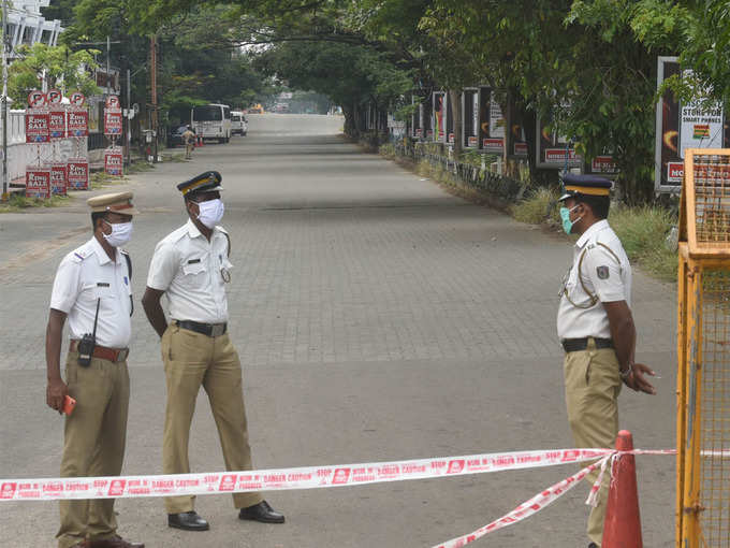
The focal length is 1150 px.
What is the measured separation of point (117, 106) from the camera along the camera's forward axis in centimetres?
3972

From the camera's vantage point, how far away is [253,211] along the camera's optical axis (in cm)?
2609

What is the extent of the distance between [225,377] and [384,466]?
144cm

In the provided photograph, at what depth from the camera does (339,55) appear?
53375 mm

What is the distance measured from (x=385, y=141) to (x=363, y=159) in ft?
29.1

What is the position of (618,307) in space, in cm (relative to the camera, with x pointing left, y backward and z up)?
(-115, -521, -15)

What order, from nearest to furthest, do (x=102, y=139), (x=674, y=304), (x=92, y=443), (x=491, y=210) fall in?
(x=92, y=443)
(x=674, y=304)
(x=491, y=210)
(x=102, y=139)

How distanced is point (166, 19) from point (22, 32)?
185 ft

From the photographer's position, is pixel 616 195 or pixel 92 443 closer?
pixel 92 443

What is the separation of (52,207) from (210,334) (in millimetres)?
22220

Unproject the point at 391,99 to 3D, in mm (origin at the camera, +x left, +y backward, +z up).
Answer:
(-1203, -52688, 7977)

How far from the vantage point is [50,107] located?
1167 inches

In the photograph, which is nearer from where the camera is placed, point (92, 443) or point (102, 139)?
point (92, 443)

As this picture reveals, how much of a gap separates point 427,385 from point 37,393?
3.00 meters

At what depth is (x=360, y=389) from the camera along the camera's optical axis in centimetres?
888

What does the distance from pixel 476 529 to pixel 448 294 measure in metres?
7.72

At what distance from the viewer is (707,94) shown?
437 inches

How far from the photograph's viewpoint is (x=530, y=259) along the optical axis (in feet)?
54.6

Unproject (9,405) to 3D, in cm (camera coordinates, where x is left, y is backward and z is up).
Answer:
(261, -844, -96)

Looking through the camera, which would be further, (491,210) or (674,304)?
(491,210)

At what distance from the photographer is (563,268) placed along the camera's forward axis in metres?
15.6

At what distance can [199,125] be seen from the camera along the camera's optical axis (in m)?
76.8

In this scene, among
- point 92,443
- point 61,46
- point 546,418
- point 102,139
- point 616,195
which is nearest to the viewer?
point 92,443
